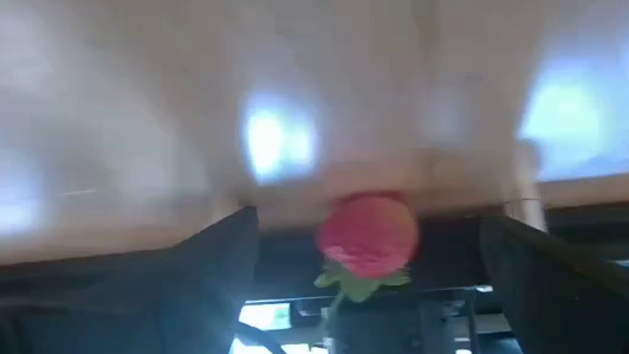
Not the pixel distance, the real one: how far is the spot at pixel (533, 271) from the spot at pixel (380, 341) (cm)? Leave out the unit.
6.9
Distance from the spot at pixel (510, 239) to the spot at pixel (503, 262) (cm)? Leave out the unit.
0.7
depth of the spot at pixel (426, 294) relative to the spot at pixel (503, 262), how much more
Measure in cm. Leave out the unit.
4.6
